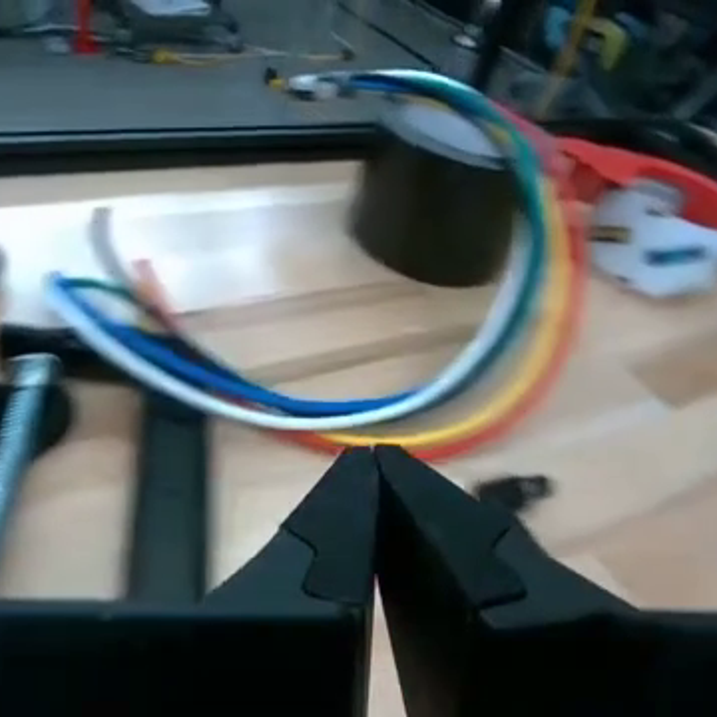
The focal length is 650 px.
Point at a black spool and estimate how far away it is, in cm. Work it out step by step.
Position in the image: (433, 210)
Opposite edges: (413, 277), (465, 122)
Size in the image = √((465 - 413)² + (277 - 122)²) = 163 px
Actual size ≈ 8.6 cm
Distance from the camera = focal length × actual size / size in the image = 650 × 8.6 / 163 = 34.3 cm
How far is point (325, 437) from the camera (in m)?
0.262
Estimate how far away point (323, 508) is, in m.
0.079
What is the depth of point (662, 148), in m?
0.587
